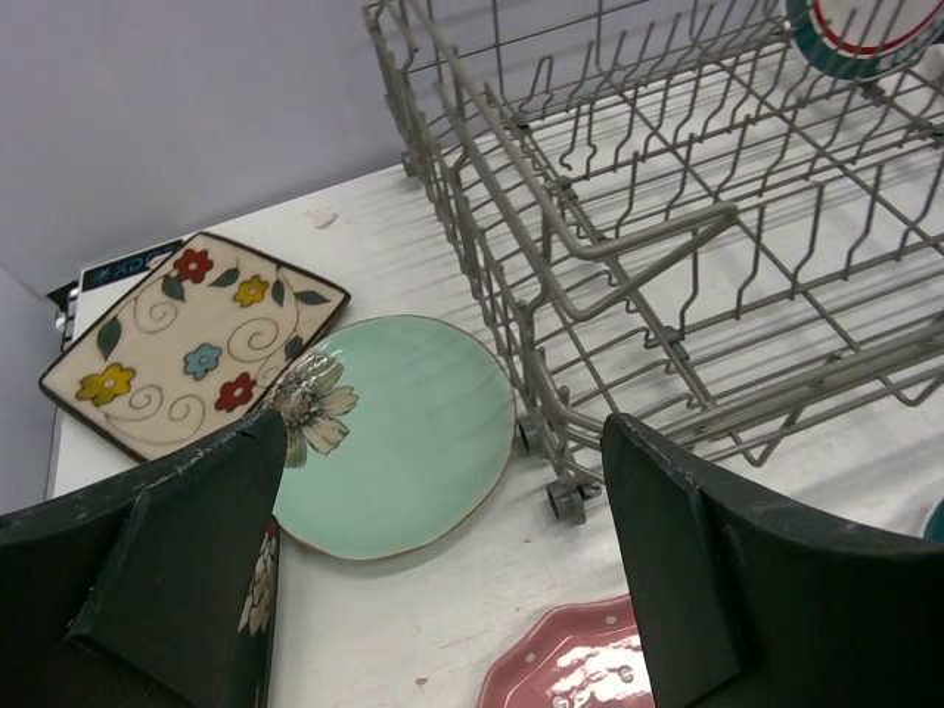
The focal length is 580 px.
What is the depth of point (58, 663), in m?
0.07
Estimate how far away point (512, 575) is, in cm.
37.0
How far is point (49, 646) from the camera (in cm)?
6.8
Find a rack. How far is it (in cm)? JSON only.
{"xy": [689, 220], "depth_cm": 20.4}
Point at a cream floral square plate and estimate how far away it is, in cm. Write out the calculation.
Location: (192, 347)
Edge pixels: (101, 434), (282, 262)
Size in the image = √((282 − 101)² + (434 − 262)²) = 250 px
Physical size ≈ 21.3 cm
Depth = focal length × physical size ÷ size in the image = 580 × 21.3 ÷ 250 = 49.4 cm
